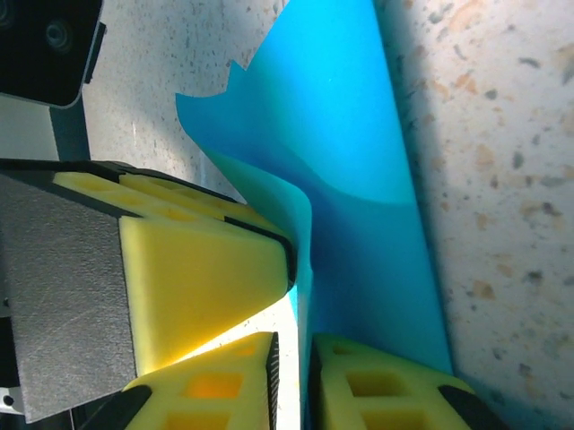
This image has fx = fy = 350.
Between the spot at pixel (325, 367) and the spot at pixel (149, 103), the object deeper in the scene is the spot at pixel (149, 103).
From the viewpoint of this photo, the spot at pixel (335, 257) is 9 cm away.
When the spot at pixel (152, 127) and the spot at pixel (442, 331) are compared by camera distance, the farther is the spot at pixel (152, 127).
The spot at pixel (166, 133) is at a depth of 20 cm.
The straight-line distance between the spot at pixel (166, 133) and the spot at pixel (442, 331) is 18 cm.
In this image, the depth of the spot at pixel (186, 310) is roughly 8 cm.
